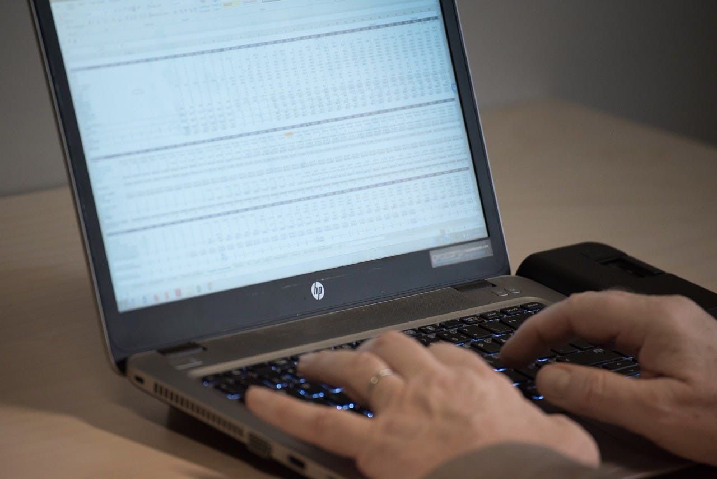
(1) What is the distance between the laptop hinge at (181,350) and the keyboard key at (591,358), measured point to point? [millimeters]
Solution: 221 millimeters.
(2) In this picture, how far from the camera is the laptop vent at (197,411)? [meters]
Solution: 0.623 meters.
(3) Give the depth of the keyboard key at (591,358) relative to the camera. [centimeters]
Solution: 67.8 centimeters.
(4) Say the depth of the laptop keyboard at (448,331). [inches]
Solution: 27.7 inches.
